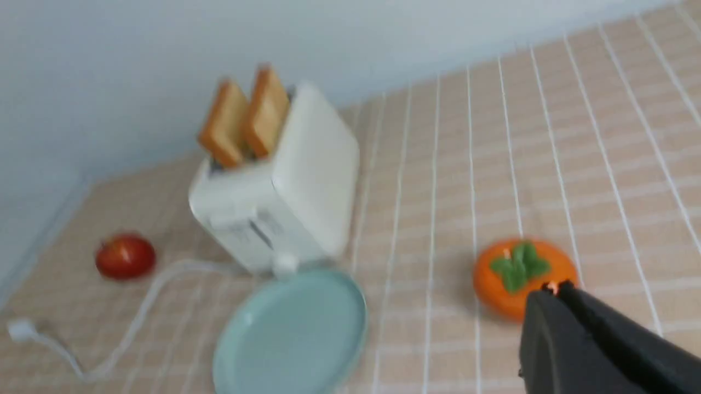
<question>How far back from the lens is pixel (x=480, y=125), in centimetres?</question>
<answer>61.7 cm</answer>
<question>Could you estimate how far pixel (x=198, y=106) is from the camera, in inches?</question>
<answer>35.9 in</answer>
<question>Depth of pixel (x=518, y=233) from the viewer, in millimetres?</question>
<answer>486 mm</answer>
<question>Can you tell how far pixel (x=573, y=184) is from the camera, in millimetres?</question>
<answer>497 mm</answer>
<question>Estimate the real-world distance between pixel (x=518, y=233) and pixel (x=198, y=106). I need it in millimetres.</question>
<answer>654 mm</answer>
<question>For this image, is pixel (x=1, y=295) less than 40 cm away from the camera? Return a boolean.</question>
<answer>false</answer>
